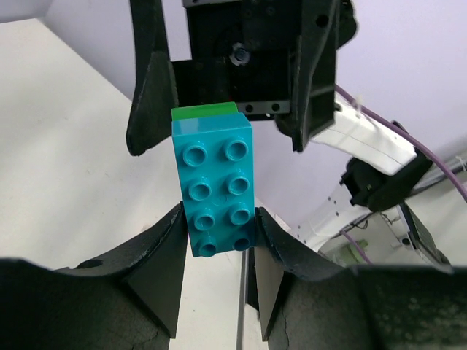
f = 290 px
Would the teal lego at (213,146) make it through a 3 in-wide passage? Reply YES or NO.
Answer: YES
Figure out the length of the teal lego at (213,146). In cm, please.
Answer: about 6.2 cm
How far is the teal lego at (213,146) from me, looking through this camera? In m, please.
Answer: about 0.109 m
